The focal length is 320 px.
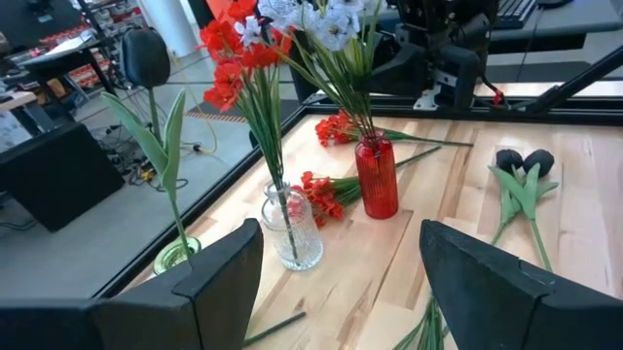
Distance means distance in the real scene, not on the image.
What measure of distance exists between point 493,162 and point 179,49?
6.252 meters

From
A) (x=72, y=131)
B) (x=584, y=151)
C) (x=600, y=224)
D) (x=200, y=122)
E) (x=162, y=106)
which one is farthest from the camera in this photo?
(x=162, y=106)

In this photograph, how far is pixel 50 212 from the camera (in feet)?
7.293

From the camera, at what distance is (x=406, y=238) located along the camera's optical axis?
0.434 meters

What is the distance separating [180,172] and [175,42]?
402.1cm

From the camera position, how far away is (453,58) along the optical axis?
314 millimetres

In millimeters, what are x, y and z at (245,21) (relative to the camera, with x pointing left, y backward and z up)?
(65, -298, 148)

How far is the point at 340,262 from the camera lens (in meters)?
0.428

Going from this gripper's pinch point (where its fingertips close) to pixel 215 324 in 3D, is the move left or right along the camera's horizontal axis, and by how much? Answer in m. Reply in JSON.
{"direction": "left", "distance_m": 0.032}

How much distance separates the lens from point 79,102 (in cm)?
337.0

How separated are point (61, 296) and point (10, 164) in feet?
3.101

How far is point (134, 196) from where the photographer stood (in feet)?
8.061

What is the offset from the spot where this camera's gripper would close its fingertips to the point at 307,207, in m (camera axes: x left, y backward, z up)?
(0.019, -0.296, -0.019)

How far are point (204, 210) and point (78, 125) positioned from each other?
2314 mm

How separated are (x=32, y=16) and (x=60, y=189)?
1457 mm

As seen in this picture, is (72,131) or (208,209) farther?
(72,131)

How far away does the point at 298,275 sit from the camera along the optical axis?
0.426 metres

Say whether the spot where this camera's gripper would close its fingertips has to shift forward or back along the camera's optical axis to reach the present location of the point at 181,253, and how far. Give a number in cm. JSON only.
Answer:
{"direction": "forward", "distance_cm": 21.2}

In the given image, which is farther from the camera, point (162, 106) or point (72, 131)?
point (162, 106)

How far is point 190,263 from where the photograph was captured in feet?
0.241

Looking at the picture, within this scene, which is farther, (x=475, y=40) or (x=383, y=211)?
(x=383, y=211)

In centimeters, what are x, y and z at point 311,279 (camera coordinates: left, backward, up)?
(0.4, -41.7, -13.5)

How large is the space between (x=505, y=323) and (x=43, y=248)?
2.899 meters

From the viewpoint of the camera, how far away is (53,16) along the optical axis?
2.592 metres

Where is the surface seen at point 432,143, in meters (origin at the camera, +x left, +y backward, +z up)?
(-0.225, -0.597, 0.066)

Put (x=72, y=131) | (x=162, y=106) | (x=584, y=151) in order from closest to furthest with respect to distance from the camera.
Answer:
(x=584, y=151) < (x=72, y=131) < (x=162, y=106)

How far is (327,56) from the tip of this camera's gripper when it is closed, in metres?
0.254
